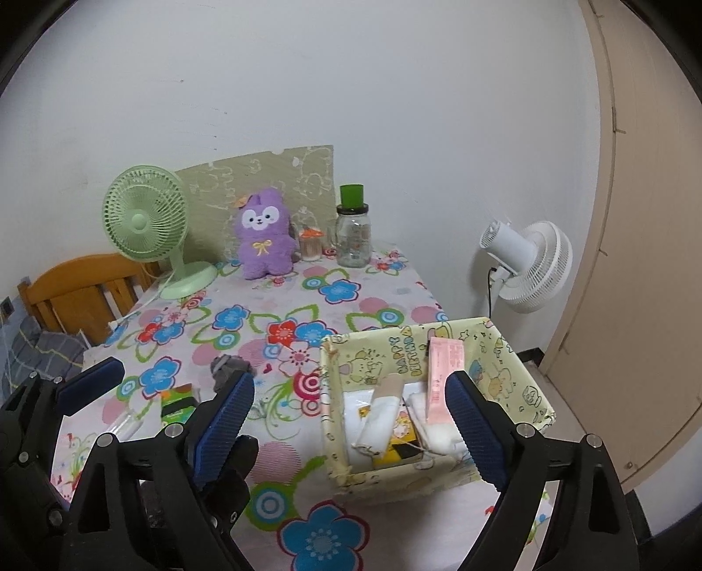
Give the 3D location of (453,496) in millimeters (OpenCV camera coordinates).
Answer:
(104, 195, 203)

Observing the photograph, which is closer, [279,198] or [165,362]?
[165,362]

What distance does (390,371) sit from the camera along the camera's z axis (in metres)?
0.300

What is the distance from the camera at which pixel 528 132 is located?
23.47 inches

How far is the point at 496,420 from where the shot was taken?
0.074 metres

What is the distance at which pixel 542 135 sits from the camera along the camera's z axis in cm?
59.8

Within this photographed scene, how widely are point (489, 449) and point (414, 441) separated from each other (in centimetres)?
19.0

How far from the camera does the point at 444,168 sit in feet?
2.159

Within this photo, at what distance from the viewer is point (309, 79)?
1.613 feet

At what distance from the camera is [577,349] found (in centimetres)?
91.0

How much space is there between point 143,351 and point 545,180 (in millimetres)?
1224

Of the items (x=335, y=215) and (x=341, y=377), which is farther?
(x=335, y=215)

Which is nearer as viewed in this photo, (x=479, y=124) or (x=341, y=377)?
(x=341, y=377)

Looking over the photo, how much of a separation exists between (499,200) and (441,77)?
42.3 cm

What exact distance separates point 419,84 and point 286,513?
2.858 feet

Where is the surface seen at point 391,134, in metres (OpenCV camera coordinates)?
(0.109, -0.429, 0.597)

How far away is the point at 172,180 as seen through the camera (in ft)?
1.338
